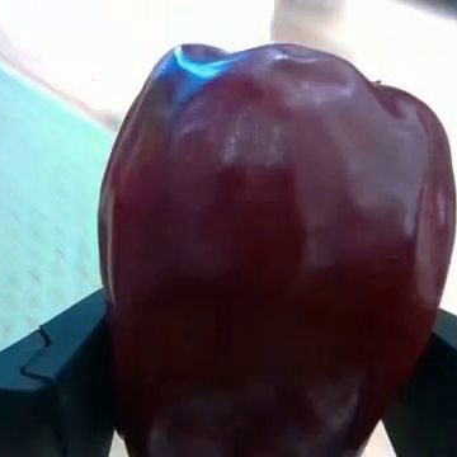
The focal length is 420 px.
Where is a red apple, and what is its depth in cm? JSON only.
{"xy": [279, 191], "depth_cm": 6.0}
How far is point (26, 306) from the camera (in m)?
0.331
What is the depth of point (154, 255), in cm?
6.5
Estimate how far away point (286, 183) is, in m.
0.060
